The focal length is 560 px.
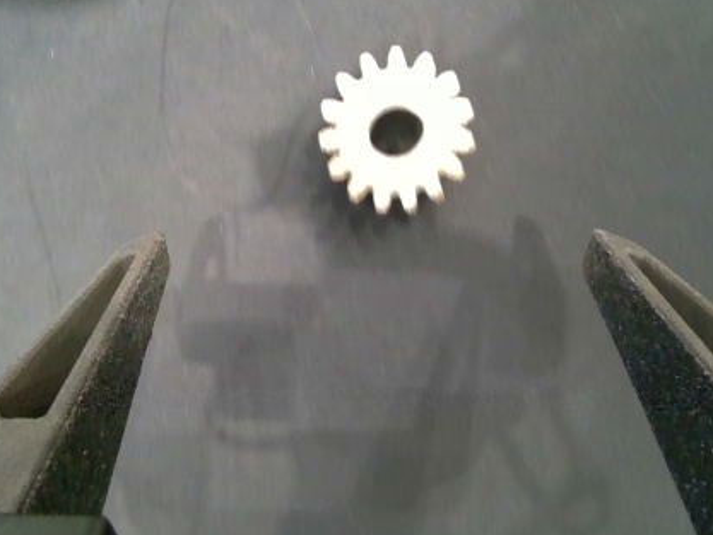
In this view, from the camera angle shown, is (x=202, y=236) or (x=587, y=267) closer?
(x=587, y=267)

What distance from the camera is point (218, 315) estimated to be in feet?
0.629

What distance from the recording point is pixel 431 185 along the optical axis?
0.509 ft

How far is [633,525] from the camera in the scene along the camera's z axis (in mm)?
211

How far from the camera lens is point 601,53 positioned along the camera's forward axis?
0.170m

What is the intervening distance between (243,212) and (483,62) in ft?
0.290

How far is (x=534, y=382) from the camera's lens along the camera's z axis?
19.7cm

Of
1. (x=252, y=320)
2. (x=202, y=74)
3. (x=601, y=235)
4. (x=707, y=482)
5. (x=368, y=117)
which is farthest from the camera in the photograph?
(x=252, y=320)

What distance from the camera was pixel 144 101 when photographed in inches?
6.86

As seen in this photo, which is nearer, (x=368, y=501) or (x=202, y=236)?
(x=202, y=236)

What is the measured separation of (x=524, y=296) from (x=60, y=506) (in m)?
0.153

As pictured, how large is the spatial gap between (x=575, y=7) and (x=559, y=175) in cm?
4.9

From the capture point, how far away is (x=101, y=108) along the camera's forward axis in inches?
6.88

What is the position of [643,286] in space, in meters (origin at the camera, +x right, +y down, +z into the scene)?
(0.054, 0.004, 0.107)

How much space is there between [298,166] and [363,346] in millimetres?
65

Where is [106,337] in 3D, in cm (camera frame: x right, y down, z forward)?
(-4.2, 1.2, 9.0)

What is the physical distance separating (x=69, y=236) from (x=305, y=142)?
8.7 centimetres

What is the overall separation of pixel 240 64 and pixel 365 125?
0.050 m

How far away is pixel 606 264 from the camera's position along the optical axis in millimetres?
121

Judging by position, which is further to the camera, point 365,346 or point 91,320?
point 365,346

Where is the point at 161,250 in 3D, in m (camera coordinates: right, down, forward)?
(-0.044, -0.004, 0.123)

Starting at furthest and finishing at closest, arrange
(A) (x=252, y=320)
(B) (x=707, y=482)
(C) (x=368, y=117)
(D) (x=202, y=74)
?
(A) (x=252, y=320) > (D) (x=202, y=74) > (C) (x=368, y=117) > (B) (x=707, y=482)

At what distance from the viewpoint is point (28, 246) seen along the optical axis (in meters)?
0.186
